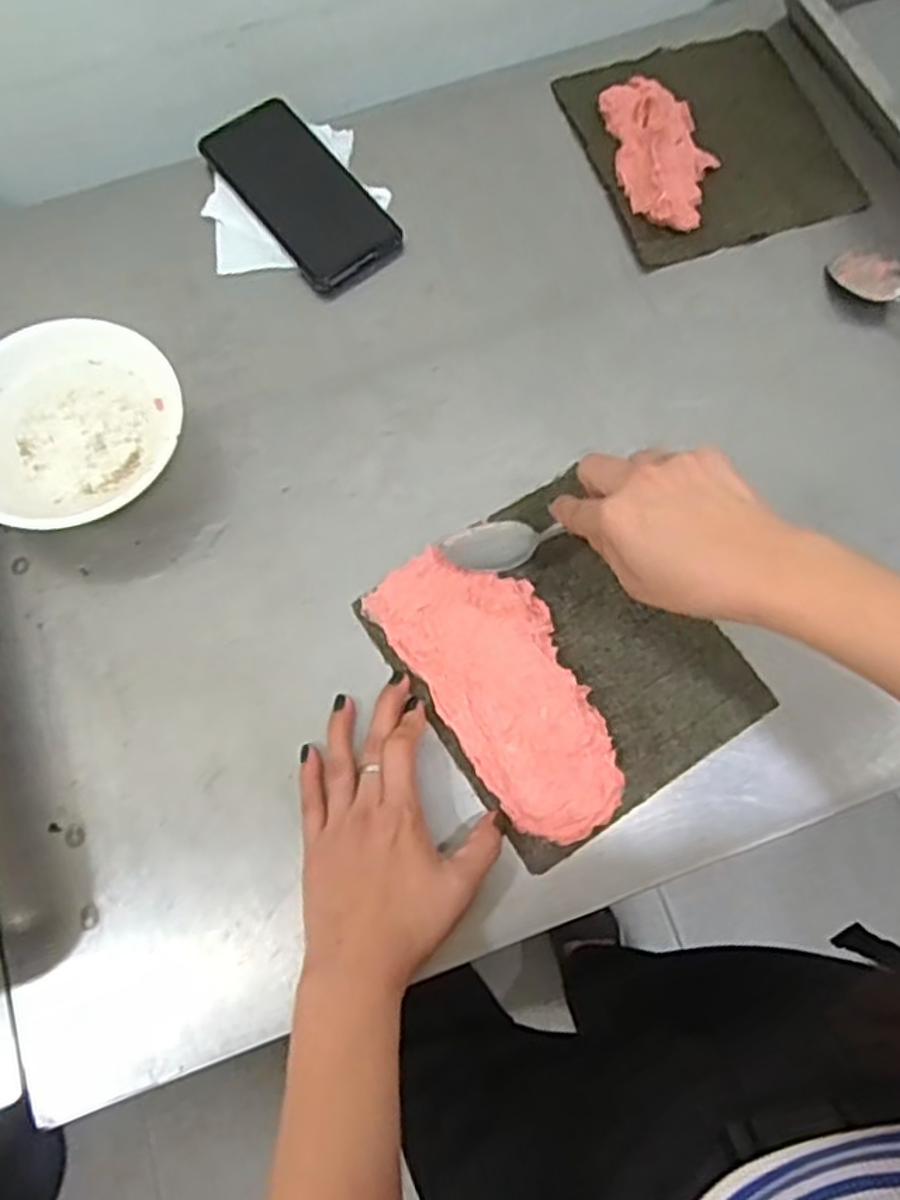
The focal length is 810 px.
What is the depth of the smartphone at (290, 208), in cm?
60.3
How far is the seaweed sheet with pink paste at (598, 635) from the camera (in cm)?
48.5
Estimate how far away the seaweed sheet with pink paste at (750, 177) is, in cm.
61.0
